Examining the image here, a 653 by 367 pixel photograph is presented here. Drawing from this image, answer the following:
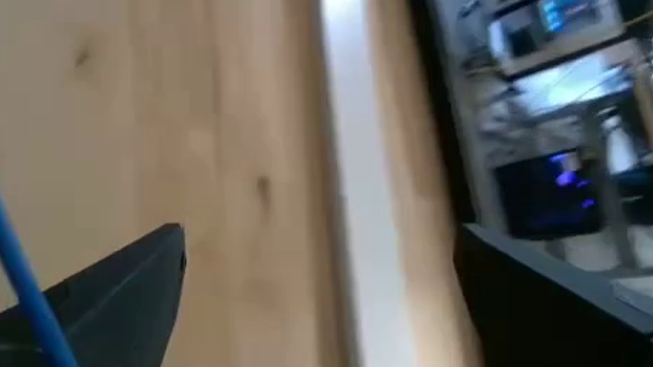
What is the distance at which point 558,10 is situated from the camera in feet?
10.736

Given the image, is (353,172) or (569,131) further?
(569,131)

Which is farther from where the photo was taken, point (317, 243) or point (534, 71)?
point (534, 71)

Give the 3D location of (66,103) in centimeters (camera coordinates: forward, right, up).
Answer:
(16.2, -9.7, 3.0)

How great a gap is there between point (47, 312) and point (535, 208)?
329.0 cm

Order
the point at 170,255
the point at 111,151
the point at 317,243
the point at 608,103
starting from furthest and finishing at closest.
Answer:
1. the point at 608,103
2. the point at 317,243
3. the point at 111,151
4. the point at 170,255

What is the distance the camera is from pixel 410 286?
12.43 inches

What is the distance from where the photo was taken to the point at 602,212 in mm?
2957

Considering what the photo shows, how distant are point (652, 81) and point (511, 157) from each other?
0.897 m

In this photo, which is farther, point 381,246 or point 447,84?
point 447,84

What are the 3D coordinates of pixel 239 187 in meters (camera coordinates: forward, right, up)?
(0.219, -0.042, -0.002)

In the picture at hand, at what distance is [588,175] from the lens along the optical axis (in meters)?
2.882

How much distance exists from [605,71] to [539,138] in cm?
54.8

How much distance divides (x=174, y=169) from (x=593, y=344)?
0.533ft

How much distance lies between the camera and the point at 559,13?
3261mm

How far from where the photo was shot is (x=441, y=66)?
404 millimetres

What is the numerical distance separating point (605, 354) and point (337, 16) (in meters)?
0.293

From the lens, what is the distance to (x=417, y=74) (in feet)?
1.309

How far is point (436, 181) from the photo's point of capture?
37.9 cm

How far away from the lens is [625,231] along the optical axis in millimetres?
2898

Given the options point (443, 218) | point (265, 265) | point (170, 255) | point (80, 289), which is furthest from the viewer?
point (443, 218)

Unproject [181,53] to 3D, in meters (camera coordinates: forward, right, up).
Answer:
(0.209, -0.068, 0.061)

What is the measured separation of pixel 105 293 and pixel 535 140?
3.521 m
